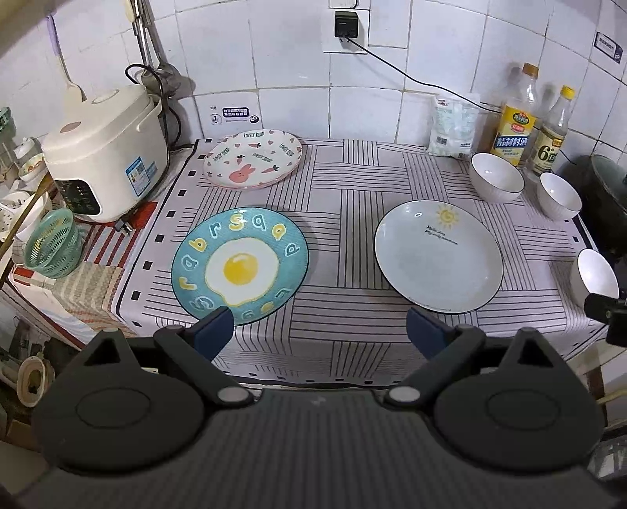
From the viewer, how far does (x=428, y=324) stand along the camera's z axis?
0.105 meters

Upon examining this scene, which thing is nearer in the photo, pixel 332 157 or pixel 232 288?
pixel 232 288

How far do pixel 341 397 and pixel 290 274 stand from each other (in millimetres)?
339

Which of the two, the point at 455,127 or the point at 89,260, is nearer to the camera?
the point at 89,260

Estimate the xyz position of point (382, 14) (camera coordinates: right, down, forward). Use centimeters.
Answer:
(11.8, -40.6, 39.3)

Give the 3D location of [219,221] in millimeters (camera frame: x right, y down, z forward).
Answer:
(-152, -35, 446)

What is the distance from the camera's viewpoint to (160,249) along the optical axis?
437 millimetres

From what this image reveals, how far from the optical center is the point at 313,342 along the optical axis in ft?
1.145

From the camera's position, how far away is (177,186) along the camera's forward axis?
52.9cm

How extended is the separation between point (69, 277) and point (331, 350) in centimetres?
48.6

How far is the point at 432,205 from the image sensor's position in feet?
1.565

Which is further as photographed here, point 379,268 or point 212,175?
point 212,175

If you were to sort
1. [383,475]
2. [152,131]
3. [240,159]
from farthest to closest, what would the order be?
1. [240,159]
2. [152,131]
3. [383,475]

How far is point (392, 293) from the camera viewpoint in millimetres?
387

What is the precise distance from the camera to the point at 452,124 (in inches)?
20.47

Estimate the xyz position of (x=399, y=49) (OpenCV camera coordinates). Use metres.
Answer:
(0.158, -0.366, 0.452)

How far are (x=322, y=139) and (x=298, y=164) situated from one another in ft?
0.388

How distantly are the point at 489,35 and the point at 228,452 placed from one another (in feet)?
2.177

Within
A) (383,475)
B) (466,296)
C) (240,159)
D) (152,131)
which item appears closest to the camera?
(383,475)

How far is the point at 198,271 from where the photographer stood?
1.330ft

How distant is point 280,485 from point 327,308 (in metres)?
0.344

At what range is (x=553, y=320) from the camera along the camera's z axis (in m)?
0.342

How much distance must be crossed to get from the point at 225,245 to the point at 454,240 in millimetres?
362
